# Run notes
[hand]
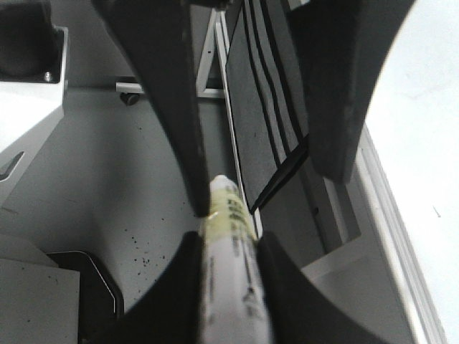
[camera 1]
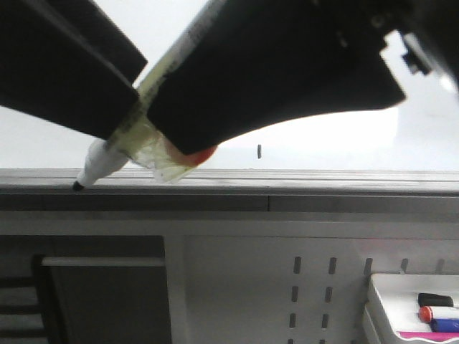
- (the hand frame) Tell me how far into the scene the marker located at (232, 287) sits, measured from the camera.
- Roughly 8.0 cm
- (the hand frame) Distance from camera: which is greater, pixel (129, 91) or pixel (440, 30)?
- Pixel (129, 91)
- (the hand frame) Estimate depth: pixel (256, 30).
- Roughly 63.9 cm
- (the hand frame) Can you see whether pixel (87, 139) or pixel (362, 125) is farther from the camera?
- Pixel (87, 139)
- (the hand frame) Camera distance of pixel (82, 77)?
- Roughly 124.5 cm
